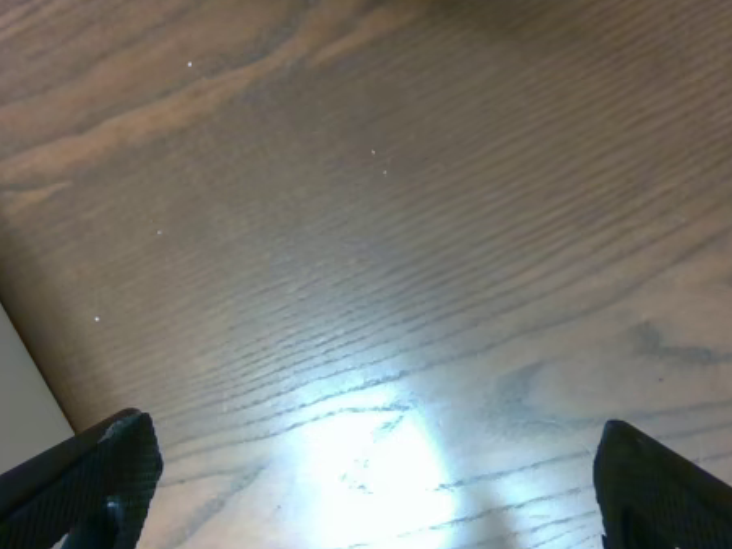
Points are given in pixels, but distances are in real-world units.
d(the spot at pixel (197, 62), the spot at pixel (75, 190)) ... 3.7 inches
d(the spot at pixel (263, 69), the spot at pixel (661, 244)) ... 8.3 inches
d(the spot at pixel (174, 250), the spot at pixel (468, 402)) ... 6.8 inches
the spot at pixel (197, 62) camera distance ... 10.1 inches
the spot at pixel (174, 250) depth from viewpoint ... 10.9 inches
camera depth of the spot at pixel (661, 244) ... 10.0 inches
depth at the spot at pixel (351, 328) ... 10.9 inches
